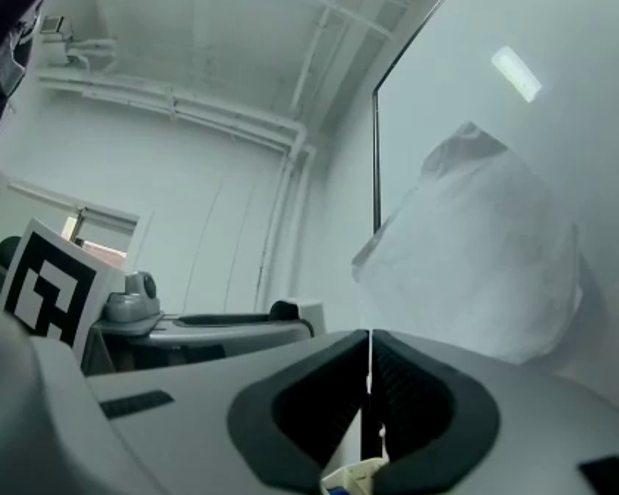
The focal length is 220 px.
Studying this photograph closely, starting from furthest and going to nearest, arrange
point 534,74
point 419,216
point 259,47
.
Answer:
point 259,47 → point 419,216 → point 534,74

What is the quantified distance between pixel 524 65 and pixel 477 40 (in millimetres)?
108

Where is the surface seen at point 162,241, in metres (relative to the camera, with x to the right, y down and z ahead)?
(-1.261, -0.027, 1.838)

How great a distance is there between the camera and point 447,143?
16.7cm

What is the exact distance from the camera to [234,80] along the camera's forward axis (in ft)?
7.493

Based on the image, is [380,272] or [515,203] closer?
[515,203]

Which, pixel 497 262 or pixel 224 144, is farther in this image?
pixel 224 144

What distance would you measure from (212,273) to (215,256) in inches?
5.85

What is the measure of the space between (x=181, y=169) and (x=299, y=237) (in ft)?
4.384

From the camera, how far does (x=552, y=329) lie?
77mm

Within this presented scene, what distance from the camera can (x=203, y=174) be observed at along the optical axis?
209.4cm

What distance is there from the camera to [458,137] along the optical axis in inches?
6.00

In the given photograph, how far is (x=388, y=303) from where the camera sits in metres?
0.269

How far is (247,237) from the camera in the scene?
2.005 m

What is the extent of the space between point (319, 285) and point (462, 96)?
1598 millimetres

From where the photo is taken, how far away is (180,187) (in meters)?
2.007

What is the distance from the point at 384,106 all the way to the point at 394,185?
0.233 meters

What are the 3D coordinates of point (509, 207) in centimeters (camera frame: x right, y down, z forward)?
(13.8, -2.6, 11.4)

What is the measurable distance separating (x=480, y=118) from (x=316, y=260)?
181.8 centimetres

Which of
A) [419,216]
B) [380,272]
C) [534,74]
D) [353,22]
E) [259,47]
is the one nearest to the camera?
[534,74]

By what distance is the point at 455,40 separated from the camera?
0.190 meters

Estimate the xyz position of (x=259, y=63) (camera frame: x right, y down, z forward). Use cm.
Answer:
(-68.0, -202.2, 207.8)
